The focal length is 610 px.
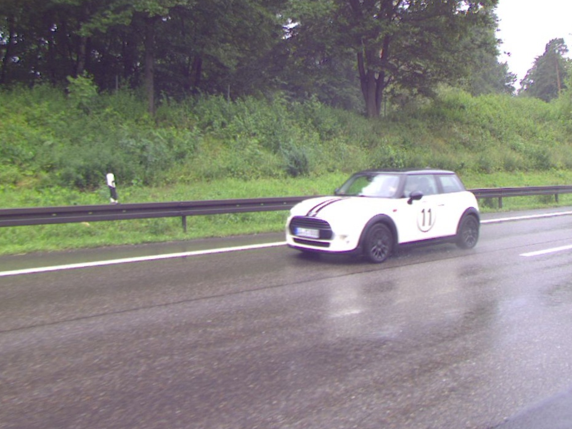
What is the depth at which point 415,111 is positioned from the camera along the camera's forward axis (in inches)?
1271

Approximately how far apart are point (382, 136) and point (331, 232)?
1484 centimetres

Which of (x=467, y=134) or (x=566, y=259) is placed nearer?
(x=566, y=259)

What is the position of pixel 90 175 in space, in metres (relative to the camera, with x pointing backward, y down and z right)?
(-14.41, -0.89, -4.62)

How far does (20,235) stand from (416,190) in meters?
7.17

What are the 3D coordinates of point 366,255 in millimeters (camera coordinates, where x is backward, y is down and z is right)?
(-9721, 609, 1256)

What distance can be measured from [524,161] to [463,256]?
61.9 ft

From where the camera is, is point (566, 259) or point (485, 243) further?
point (485, 243)

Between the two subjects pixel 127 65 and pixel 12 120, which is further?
pixel 127 65

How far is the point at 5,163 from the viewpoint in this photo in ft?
45.3

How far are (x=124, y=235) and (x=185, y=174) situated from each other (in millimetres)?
4290

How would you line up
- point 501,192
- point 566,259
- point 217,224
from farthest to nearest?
1. point 501,192
2. point 217,224
3. point 566,259

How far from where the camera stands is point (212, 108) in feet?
67.5

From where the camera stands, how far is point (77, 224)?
12223mm

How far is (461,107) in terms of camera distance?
33034 mm

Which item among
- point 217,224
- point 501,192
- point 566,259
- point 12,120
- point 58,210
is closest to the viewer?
point 566,259

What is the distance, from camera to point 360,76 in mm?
28984

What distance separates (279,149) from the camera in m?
20.0

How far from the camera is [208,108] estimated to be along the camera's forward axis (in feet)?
67.4

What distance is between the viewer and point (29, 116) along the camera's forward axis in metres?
16.6

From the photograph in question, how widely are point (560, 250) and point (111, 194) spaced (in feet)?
30.8

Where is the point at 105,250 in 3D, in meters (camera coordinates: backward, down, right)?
(-10.69, 0.59, -3.14)

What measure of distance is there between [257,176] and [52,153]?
5594mm
